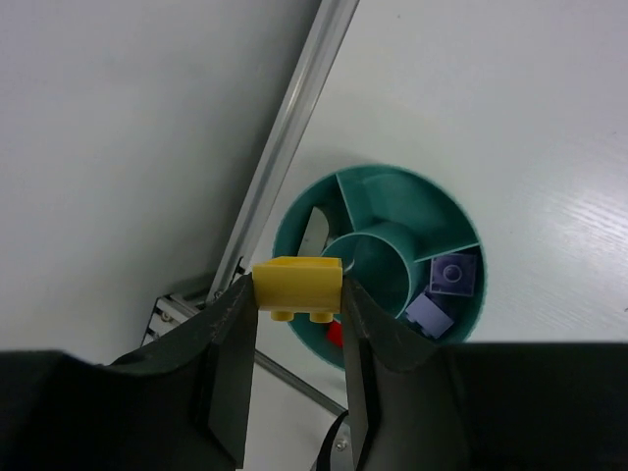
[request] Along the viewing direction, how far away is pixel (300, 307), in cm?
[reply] ~13.4 cm
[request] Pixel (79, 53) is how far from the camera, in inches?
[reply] ~9.7 in
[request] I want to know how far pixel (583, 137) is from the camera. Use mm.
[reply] ~287 mm
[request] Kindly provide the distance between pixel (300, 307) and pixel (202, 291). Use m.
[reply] ~0.394 m
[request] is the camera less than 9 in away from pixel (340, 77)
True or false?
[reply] False
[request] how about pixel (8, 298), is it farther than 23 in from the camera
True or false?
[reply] False
